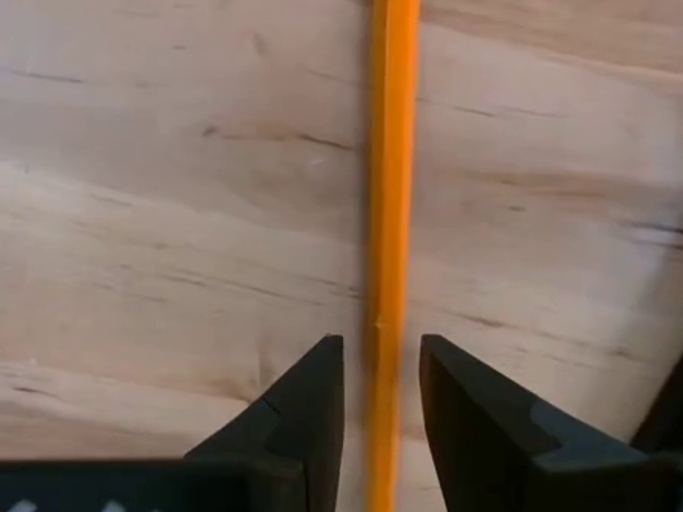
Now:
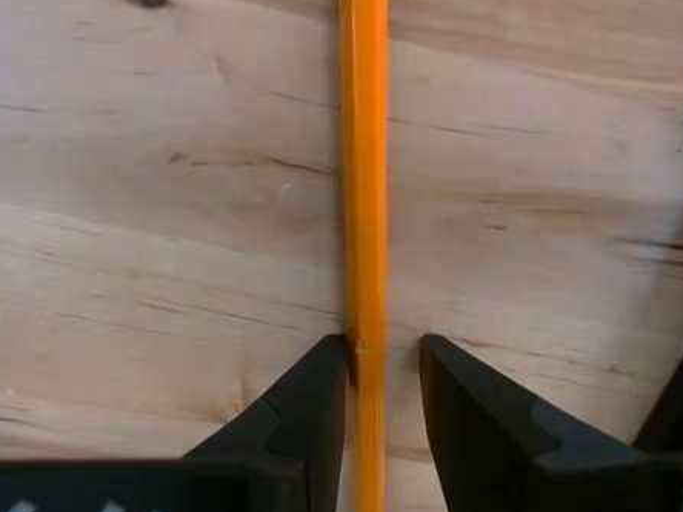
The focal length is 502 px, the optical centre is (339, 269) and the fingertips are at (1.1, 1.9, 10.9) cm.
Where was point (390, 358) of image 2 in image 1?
[406, 336]
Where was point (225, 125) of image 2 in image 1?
[258, 101]
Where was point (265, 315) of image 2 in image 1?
[287, 290]
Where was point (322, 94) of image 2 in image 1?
[353, 73]
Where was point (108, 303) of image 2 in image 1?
[134, 274]
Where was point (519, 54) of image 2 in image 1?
[541, 40]
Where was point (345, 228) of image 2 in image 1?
[370, 208]
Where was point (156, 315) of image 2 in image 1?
[180, 288]
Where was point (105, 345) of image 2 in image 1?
[129, 316]
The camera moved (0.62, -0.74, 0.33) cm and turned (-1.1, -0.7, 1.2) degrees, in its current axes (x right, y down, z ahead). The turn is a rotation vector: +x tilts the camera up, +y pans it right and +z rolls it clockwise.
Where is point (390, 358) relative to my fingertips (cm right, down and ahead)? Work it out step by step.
Match in image 1: (406, 336)
Lens distortion: small
Without the rotation = (406, 336) rotated by (1.1, 0.7, -1.2) degrees = (413, 325)
Shift in y = 325 - 358 = -33 px
Pixels from centre = 325 - 269 = 56 px
Depth = (focal length * move down - pixels from centre * move ahead) / shift = (502 * (-0.74) - 56 * 0.33) / (-33) = (-371.48 - 18.48) / (-33) = -389.96 / (-33) = 11.8 cm
Right of the camera = (x - centre x) * depth / focal length = (390 - 339) * 11.8 / 502 = 1.2 cm
Down from the camera = (y - centre y) * depth / focal length = (358 - 269) * 11.8 / 502 = 2.1 cm
From the fingertips = (right, down, depth) - fingertips = (1.2, 2.1, 11.8) - (1.1, 1.9, 10.9) = (0.1, 0.2, 0.9) cm
Between the fingers? maybe
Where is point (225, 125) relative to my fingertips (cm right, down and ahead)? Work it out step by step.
Match in image 1: (258, 101)
Lens distortion: small
Without the rotation = (258, 101) rotated by (1.1, 0.7, -1.2) degrees = (260, 92)
Shift in x = 260 - 225 = 35 px
Pixels from centre = 260 - 339 = -79 px
Depth = (focal length * move right - pixels from centre * move ahead) / shift = (502 * 0.62 - (-79) * 0.33) / 35 = (311.24 - (-26.07)) / 35 = 337.31 / 35 = 9.6 cm
Right of the camera = (x - centre x) * depth / focal length = (225 - 339) * 9.6 / 502 = -2.2 cm
Down from the camera = (y - centre y) * depth / focal length = (125 - 269) * 9.6 / 502 = -2.8 cm
From the fingertips = (right, down, depth) - fingertips = (-2.2, -2.8, 9.6) - (1.1, 1.9, 10.9) = (-3.3, -4.7, -1.3) cm
Between the fingers? no
